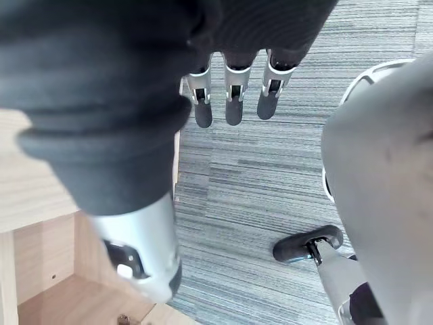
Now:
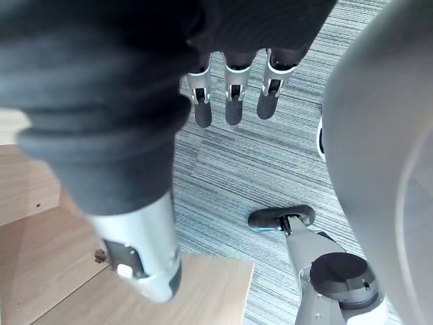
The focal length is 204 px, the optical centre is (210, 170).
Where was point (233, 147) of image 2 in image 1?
[241, 180]
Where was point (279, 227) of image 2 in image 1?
[308, 255]
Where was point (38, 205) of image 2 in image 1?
[53, 276]
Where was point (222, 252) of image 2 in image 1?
[253, 295]
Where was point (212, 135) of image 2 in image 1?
[218, 172]
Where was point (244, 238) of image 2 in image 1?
[273, 274]
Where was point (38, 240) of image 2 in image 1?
[57, 315]
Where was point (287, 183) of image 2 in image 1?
[304, 205]
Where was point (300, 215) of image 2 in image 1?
[327, 237]
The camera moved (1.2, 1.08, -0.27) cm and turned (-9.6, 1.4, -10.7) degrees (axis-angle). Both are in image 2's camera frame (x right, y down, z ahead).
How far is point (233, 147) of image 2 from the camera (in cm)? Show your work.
Match in image 1: (241, 180)
Lens distortion: small
Without the rotation = (241, 180) rotated by (9.6, -1.4, 10.7) degrees = (237, 151)
Shift in x = 237 - 233 = 4 px, too small to triangulate
Estimated depth ~ 62.7 cm
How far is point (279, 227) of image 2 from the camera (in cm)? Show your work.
Match in image 1: (308, 255)
Lens distortion: small
Without the rotation = (308, 255) rotated by (9.6, -1.4, 10.7) degrees = (283, 231)
Shift in x = 283 - 279 = 4 px, too small to triangulate
Estimated depth ~ 58.4 cm
